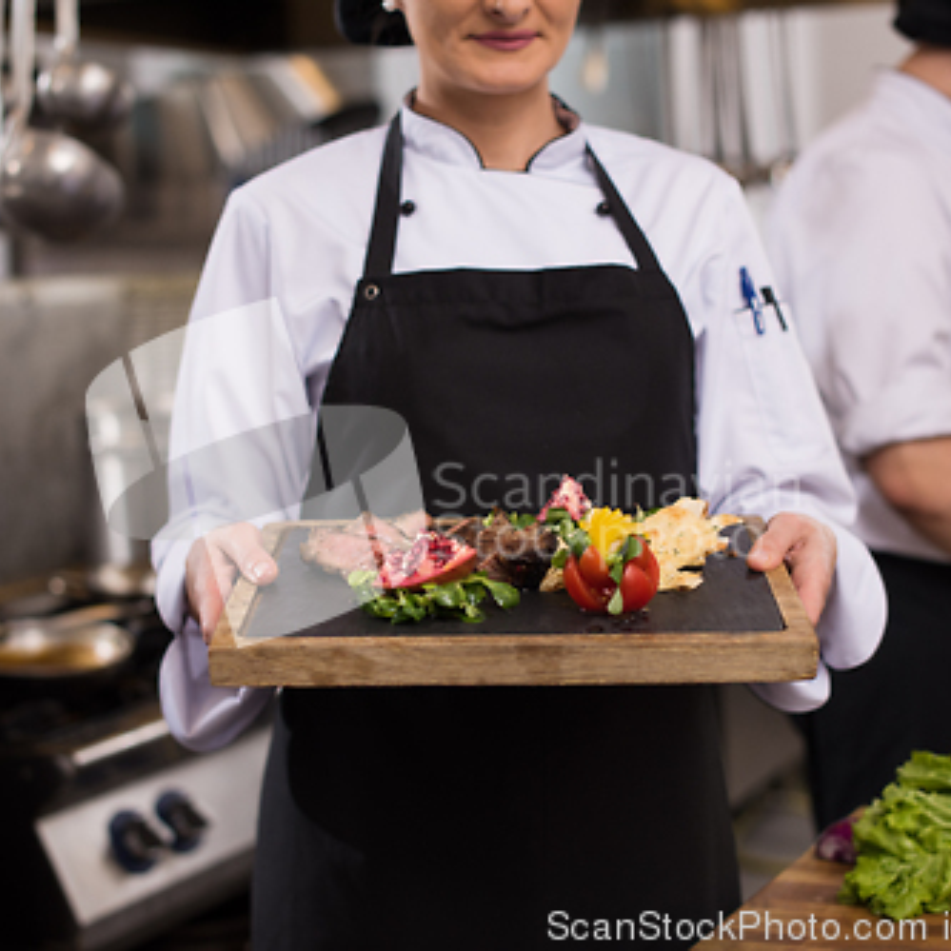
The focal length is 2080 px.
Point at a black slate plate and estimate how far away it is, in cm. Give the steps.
Pixel: (532, 612)
Edges: (252, 606), (778, 612)
Apparent span = √((778 - 252)² + (612 - 606)²) = 526 px
Real span ≈ 39.5 cm
Depth = focal length × real span / apparent span = 2080 × 39.5 / 526 = 156.2 cm
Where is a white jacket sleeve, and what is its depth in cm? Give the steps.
Pixel: (227, 455)
Edges: (192, 746), (255, 204)
Apparent span = √((255 - 192)² + (746 - 204)²) = 546 px
Real span ≈ 45.1 cm
Depth = focal length × real span / apparent span = 2080 × 45.1 / 546 = 171.8 cm
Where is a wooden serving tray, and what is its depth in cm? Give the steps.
Pixel: (515, 641)
Edges: (212, 635), (812, 635)
Apparent span = 812 - 212 = 600 px
Real span ≈ 43.3 cm
Depth = focal length × real span / apparent span = 2080 × 43.3 / 600 = 150.1 cm
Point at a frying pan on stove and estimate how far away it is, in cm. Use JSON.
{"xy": [38, 655], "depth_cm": 264.7}
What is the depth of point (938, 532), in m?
2.159
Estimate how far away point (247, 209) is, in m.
1.744
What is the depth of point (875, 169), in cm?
216.8
